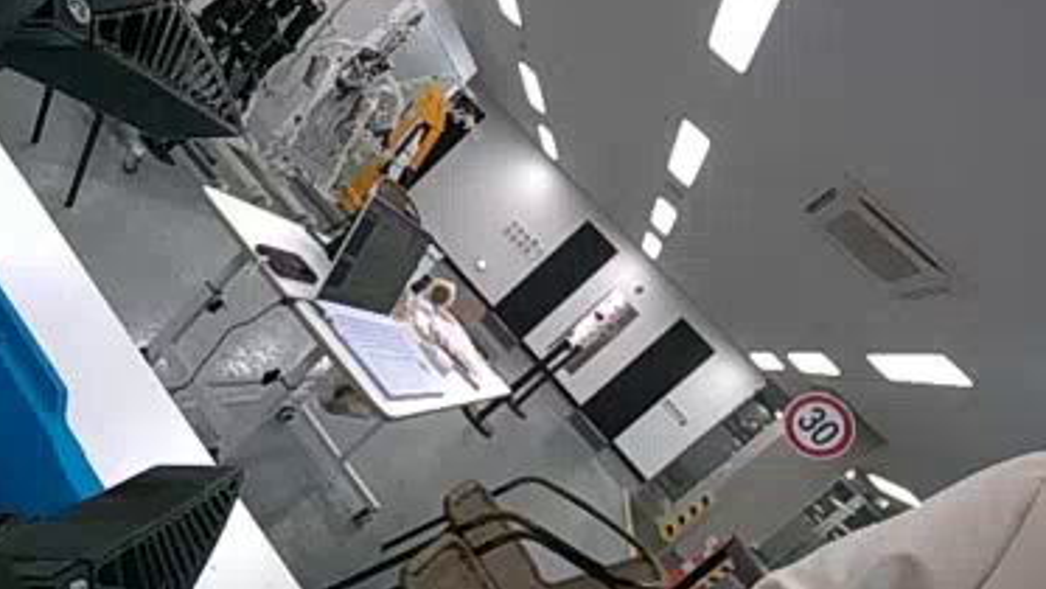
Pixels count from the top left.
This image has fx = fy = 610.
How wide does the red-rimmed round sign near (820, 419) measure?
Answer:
0.45 meters
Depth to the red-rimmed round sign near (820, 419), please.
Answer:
4.23 meters
